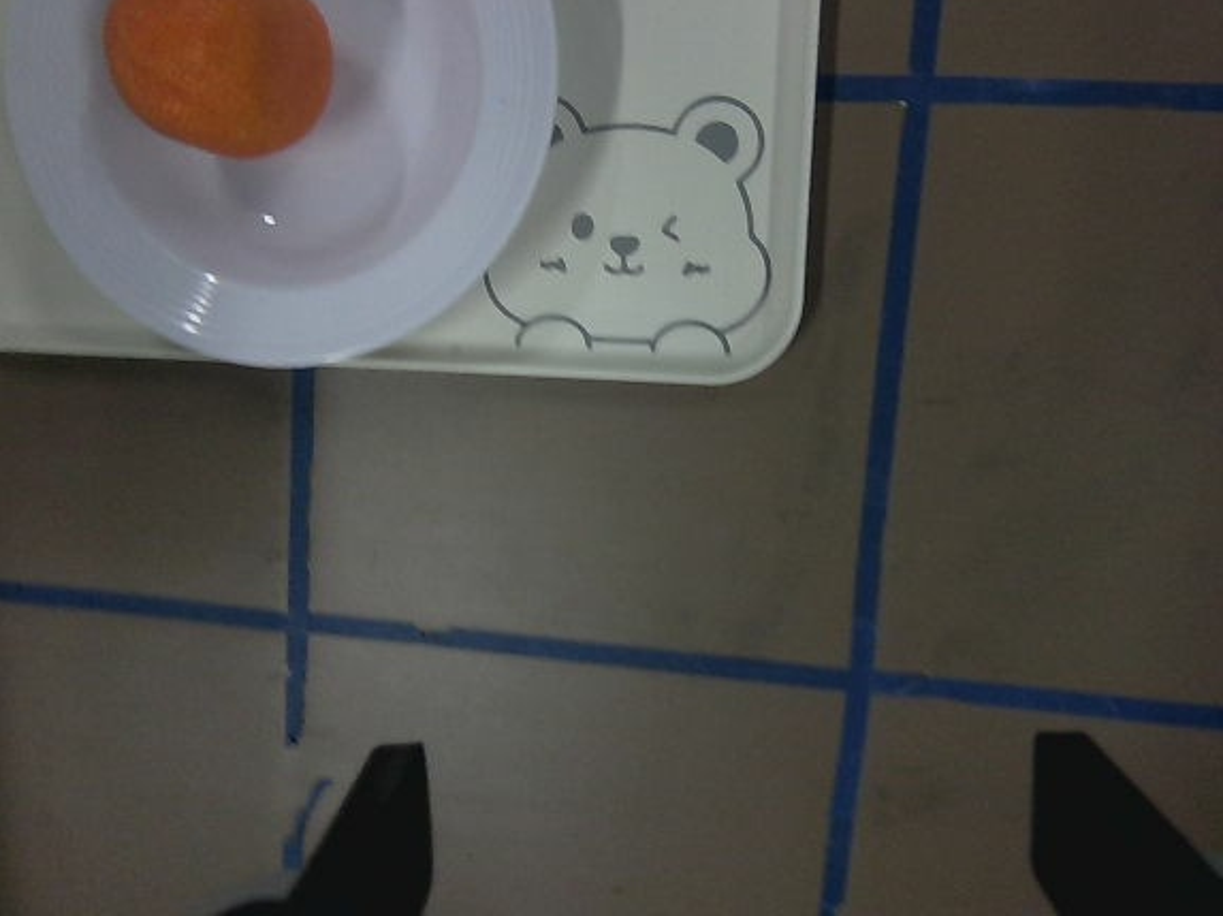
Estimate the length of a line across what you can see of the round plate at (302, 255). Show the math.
Physical span ≈ 23.1 cm
Opposite edges: (13, 129), (551, 129)
Span in the image = 551 - 13 = 538 px
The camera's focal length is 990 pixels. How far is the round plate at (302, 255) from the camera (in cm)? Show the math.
Distance = focal length × physical span / span in the image = 990 × 23.1 / 538 = 42.5 cm
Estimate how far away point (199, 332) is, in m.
0.41
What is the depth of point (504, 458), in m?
0.42
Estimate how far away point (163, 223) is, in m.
0.42
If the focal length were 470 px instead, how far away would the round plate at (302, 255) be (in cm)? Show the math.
Distance = focal length × physical span / span in the image = 470 × 23.1 / 538 = 20.2 cm
